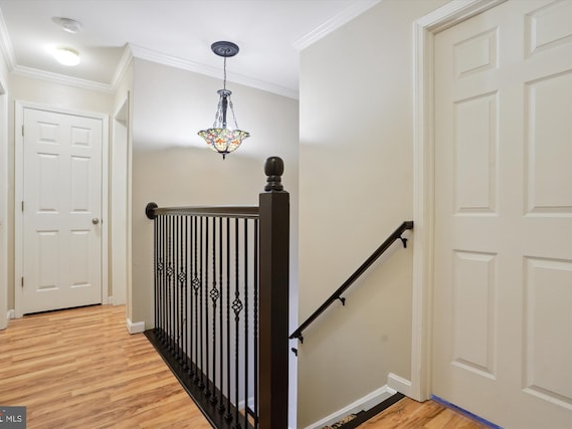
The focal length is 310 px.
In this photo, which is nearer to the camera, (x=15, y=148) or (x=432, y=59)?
(x=432, y=59)

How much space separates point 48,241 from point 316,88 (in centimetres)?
306

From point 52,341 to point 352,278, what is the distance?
244 centimetres

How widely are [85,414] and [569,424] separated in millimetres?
2237

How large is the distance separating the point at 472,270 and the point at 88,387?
7.44 ft

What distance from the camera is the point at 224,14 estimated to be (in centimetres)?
226

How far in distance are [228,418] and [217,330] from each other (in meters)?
1.74

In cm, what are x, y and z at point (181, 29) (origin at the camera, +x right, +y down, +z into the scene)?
(-82, -145, 242)

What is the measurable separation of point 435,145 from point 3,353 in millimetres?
3282

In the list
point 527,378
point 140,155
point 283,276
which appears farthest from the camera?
point 140,155

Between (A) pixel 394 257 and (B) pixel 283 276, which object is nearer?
(B) pixel 283 276

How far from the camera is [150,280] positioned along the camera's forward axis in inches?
109

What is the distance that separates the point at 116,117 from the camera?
11.1 feet

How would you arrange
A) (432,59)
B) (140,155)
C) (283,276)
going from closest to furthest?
(283,276)
(432,59)
(140,155)

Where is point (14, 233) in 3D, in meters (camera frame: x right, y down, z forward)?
(-2.67, 0.19, 2.99)

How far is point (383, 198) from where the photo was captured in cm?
197

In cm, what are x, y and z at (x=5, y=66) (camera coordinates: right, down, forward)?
(-255, -134, 277)

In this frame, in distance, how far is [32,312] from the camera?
10.2 feet

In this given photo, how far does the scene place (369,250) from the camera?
2065 mm

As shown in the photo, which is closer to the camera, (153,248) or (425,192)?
(425,192)

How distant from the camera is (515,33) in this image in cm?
148

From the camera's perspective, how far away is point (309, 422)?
2.45m

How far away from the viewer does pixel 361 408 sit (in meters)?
1.99
